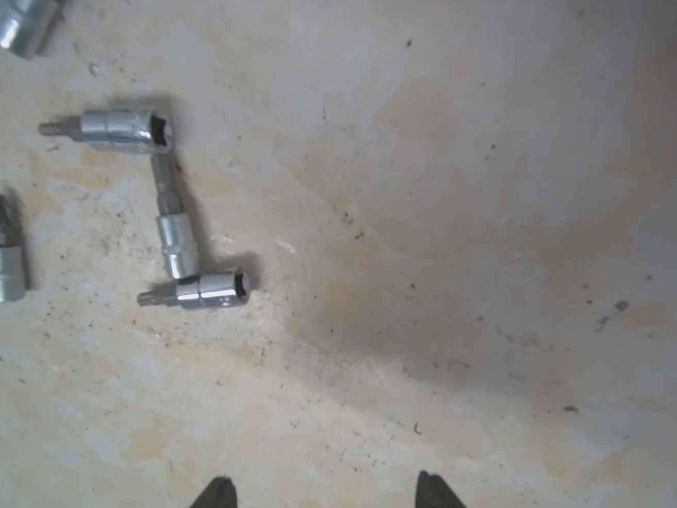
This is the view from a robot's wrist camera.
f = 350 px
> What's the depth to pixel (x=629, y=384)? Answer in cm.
11.4cm
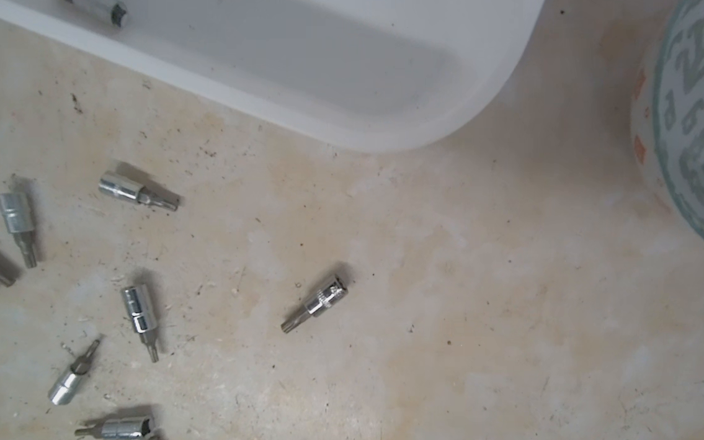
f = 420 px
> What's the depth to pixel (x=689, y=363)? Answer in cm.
20.0cm
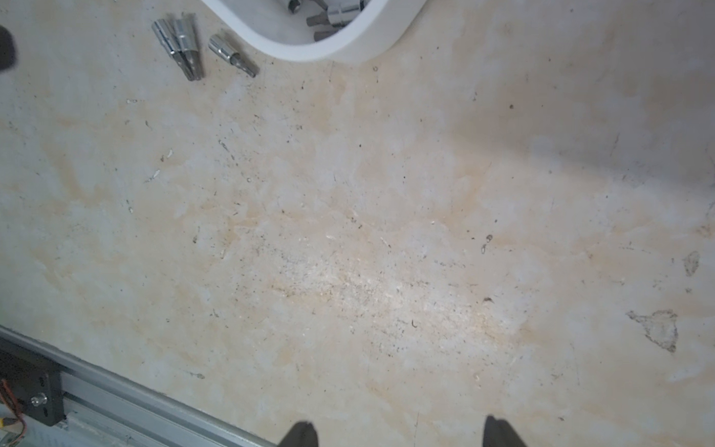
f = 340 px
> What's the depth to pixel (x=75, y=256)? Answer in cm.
35.6cm
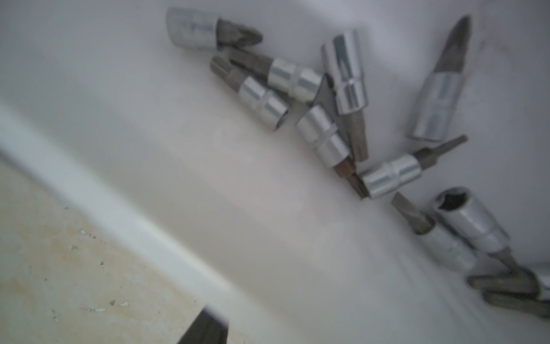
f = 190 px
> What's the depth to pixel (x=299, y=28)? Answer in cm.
7.4cm
